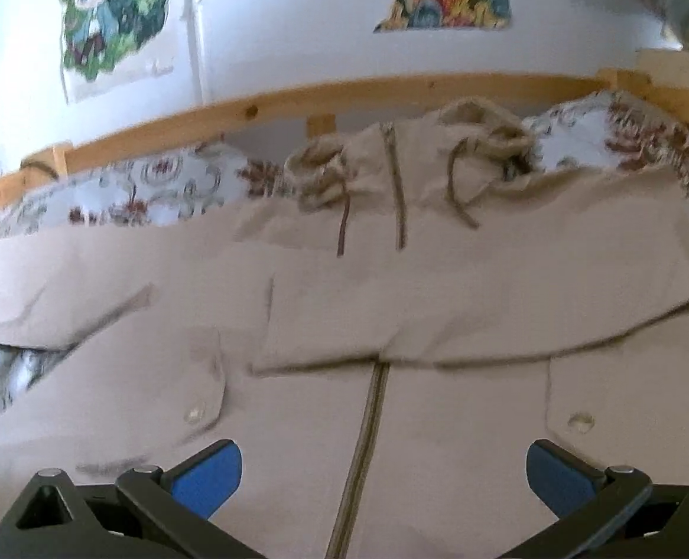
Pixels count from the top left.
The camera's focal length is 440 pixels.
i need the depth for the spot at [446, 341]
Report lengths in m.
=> 0.31 m
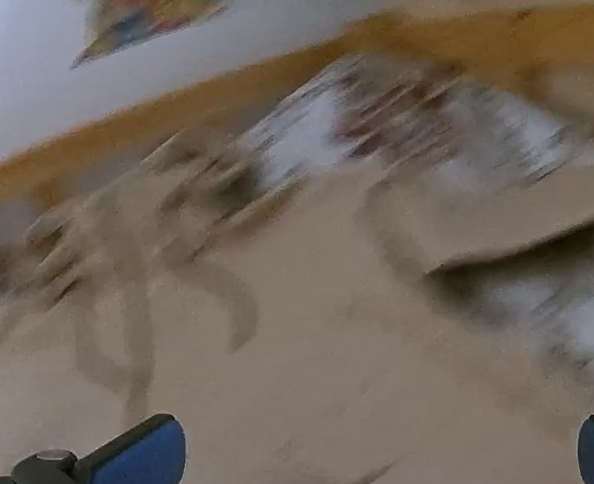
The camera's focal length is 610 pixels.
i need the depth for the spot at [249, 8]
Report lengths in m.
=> 0.89 m
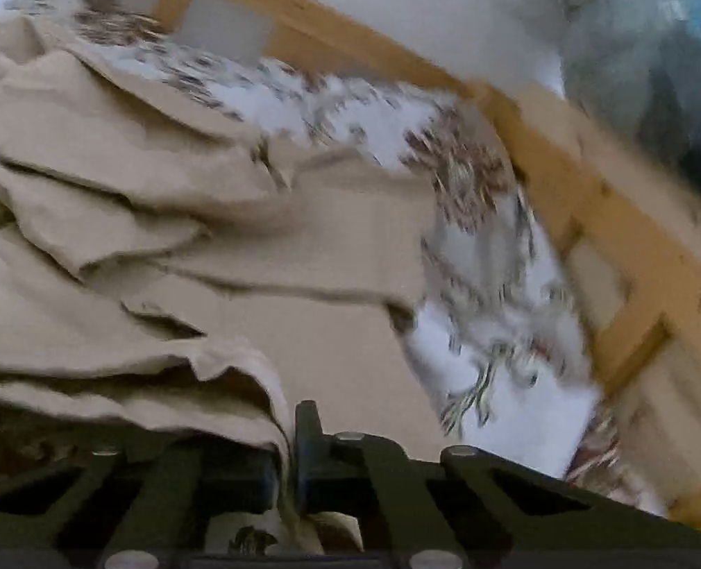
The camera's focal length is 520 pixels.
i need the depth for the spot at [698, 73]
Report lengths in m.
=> 0.38 m
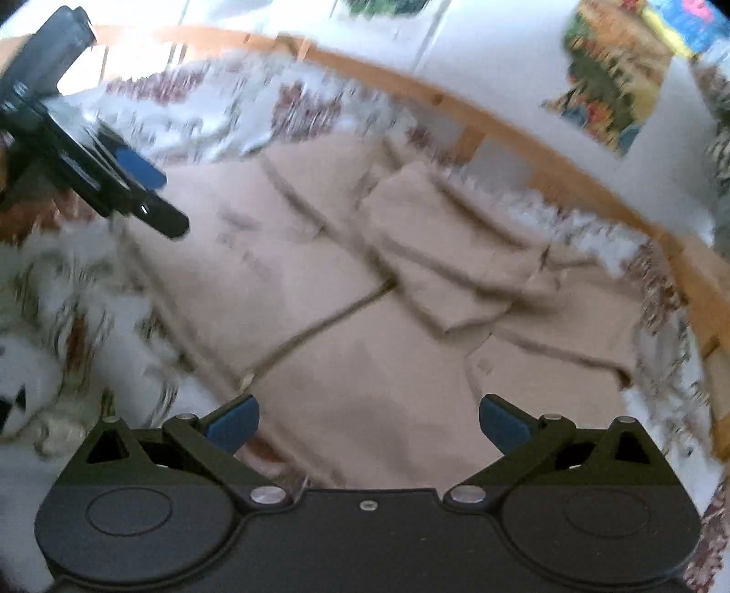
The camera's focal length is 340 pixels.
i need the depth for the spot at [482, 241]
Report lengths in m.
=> 0.43 m
